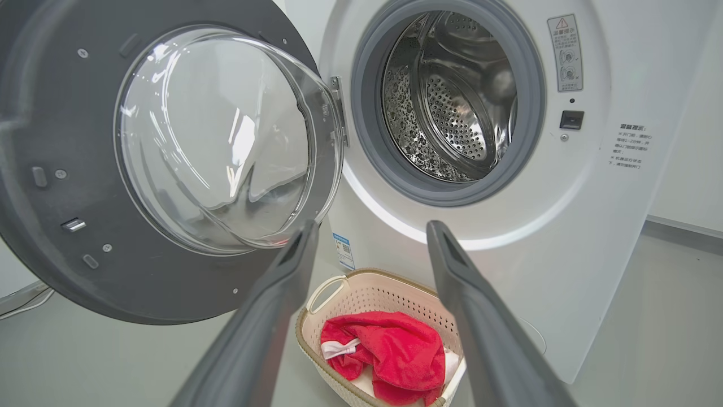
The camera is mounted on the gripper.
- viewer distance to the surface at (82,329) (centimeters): 74.7
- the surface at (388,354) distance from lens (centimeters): 46.5
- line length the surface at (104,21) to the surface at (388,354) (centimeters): 53.1
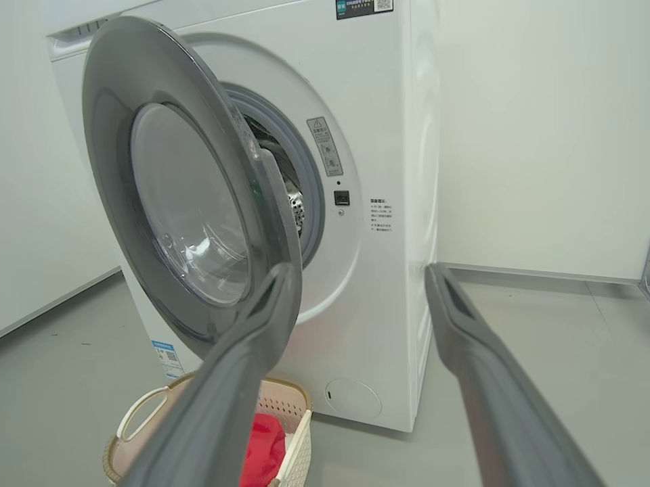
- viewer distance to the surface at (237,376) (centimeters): 7.0
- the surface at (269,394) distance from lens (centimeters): 58.6
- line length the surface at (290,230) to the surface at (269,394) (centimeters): 39.9
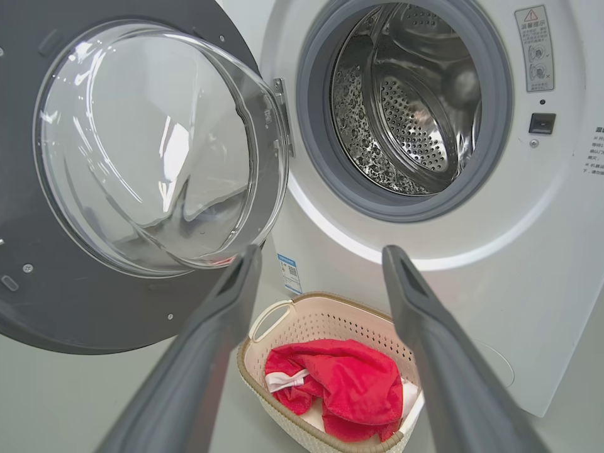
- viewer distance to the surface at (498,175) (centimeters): 35.9
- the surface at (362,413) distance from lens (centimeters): 42.8
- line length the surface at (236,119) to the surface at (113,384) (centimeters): 62.9
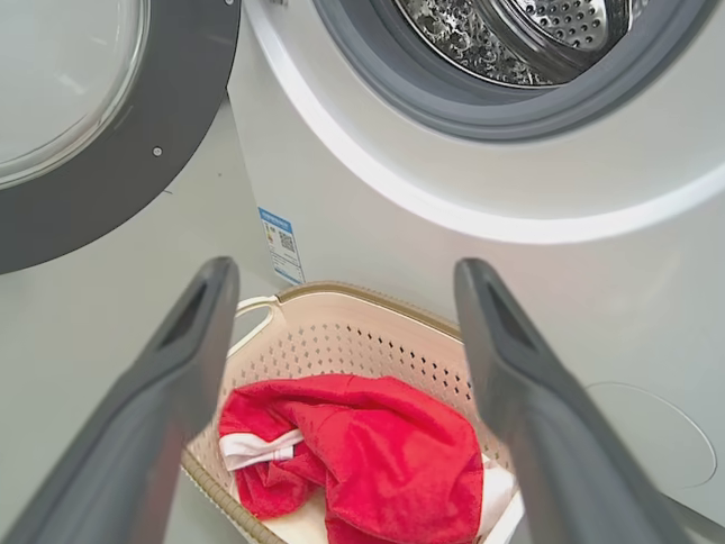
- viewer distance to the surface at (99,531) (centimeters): 5.9
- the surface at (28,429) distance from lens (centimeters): 61.3
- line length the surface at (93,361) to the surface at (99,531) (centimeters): 72.2
